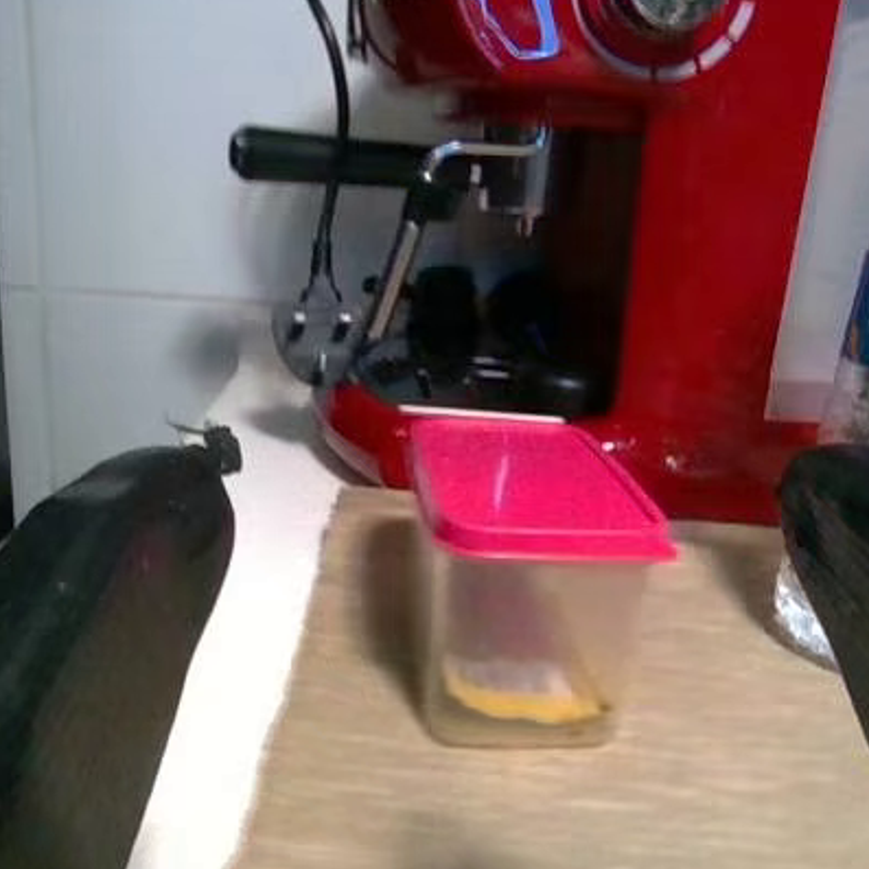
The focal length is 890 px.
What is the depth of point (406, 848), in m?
0.21
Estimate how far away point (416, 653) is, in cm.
27.5
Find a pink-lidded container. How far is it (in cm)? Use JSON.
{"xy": [546, 541], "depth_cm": 21.7}
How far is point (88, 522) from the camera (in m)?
0.07
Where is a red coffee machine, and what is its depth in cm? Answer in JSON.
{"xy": [677, 55], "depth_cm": 32.7}
